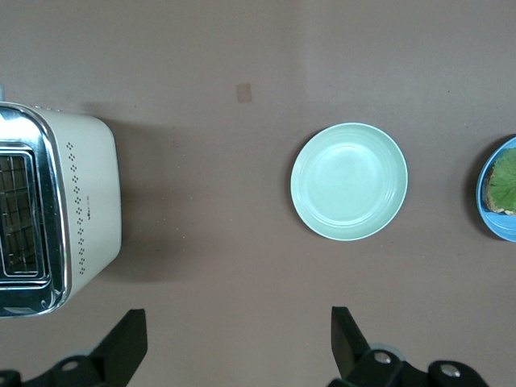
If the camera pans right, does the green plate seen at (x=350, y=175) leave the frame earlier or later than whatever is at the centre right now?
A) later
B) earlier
A

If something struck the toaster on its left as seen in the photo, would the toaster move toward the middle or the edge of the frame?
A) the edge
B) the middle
B

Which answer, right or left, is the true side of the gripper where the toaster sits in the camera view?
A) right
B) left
B

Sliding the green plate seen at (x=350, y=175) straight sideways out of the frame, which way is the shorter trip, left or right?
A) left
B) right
B

